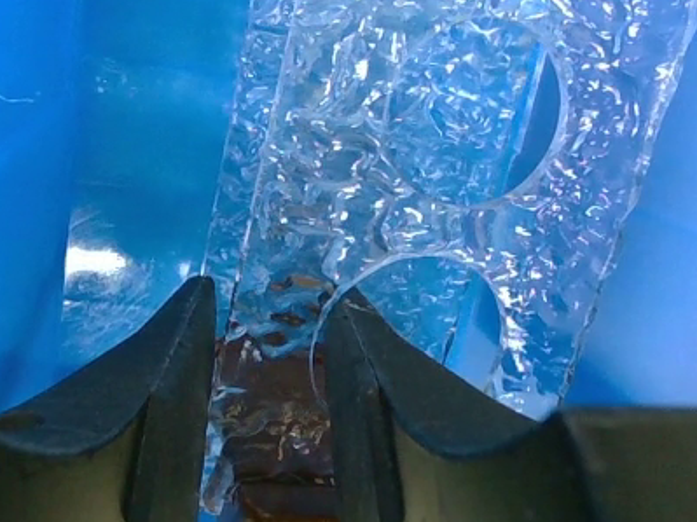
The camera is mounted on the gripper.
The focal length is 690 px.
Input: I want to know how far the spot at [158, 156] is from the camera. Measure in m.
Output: I'd estimate 0.177 meters.
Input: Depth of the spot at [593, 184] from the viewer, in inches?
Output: Roughly 5.5 inches from the viewpoint.
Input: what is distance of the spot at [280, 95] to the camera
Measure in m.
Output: Estimated at 0.119 meters.
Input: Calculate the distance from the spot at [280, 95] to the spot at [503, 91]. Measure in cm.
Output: Looks like 4.5 centimeters.
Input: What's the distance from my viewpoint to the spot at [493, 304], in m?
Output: It's about 0.146 meters away.
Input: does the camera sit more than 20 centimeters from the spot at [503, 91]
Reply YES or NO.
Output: NO
